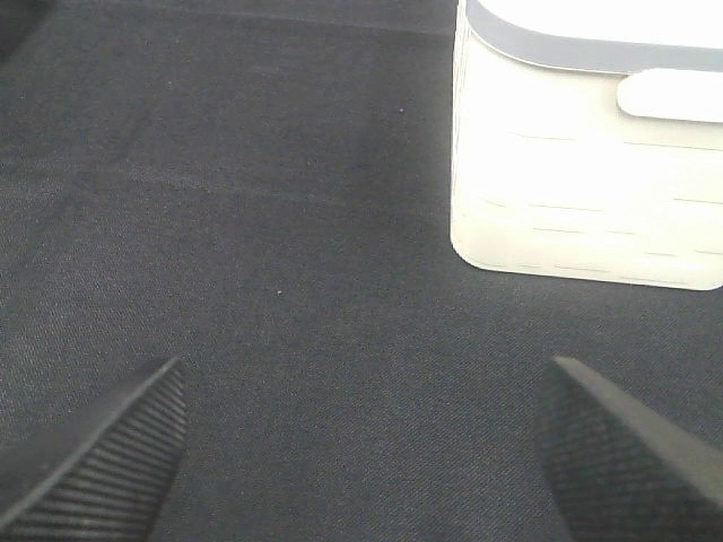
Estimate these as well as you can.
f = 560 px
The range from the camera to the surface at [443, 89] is 24 inches.
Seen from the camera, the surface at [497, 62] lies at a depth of 12 inches.
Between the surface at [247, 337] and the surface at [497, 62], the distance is 10 inches.
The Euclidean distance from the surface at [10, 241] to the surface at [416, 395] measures 14 inches.
